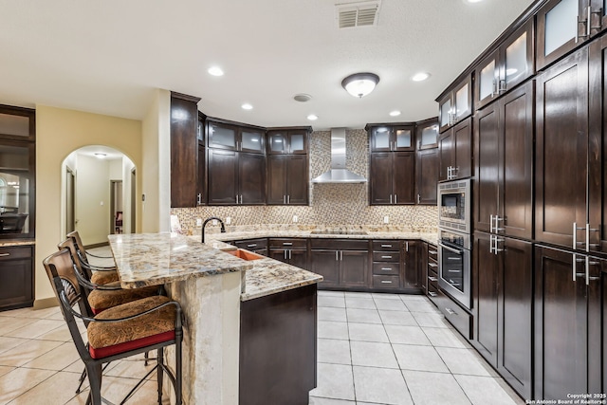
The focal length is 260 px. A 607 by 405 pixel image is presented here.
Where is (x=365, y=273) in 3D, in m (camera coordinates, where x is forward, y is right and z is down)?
(4.08, 0.99, 1.14)

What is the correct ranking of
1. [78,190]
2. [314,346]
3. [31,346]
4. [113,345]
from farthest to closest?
[78,190], [31,346], [314,346], [113,345]

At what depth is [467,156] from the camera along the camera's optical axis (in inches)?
99.9

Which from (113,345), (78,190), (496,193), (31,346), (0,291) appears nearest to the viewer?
(113,345)

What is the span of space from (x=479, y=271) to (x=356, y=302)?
1.82 meters

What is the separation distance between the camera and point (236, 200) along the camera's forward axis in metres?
4.41

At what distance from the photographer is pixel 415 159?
4352 millimetres

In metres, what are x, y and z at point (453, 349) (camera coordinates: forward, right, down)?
(2.53, 1.49, 1.46)

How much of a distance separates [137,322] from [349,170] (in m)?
4.08

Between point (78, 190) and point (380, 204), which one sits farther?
point (78, 190)

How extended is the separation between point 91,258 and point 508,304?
819cm

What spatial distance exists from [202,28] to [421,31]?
1.74 metres

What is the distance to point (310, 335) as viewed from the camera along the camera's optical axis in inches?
64.6

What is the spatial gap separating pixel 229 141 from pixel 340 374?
3.66 m

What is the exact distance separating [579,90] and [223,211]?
440 cm

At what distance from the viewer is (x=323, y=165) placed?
16.1ft

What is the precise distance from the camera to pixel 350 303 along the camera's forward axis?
366 cm

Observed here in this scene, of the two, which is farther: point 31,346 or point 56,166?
point 56,166

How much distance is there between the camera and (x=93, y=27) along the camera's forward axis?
1.99m

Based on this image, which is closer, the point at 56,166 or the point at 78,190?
the point at 56,166

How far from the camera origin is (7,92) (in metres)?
3.15

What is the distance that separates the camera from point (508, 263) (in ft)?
6.38

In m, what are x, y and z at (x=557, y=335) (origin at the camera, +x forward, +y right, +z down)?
(1.51, 1.51, 0.79)
